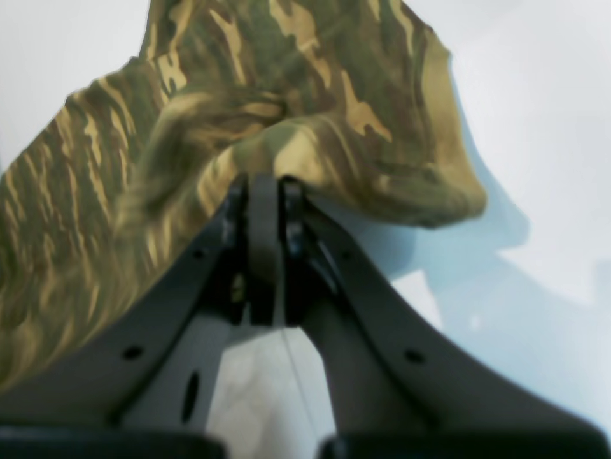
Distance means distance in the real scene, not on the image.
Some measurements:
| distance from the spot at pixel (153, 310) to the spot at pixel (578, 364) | 23.5 cm. |
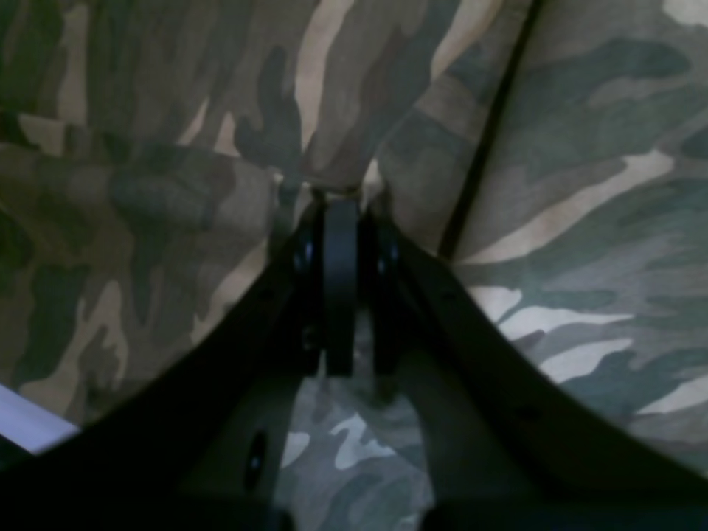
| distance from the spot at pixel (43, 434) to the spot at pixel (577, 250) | 20.4 cm. |
